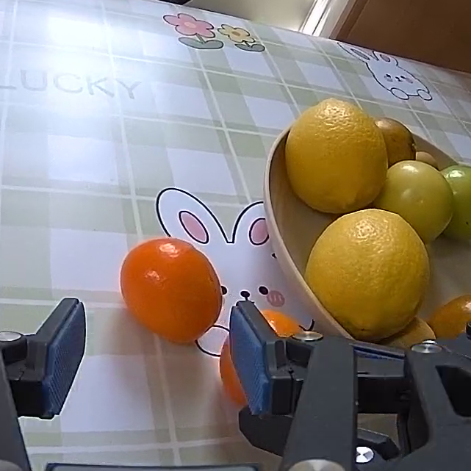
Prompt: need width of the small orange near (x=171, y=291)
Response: 0.042 m

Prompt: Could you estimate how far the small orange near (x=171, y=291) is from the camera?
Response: 0.200 m

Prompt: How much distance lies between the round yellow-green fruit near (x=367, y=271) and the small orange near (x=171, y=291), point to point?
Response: 0.079 m

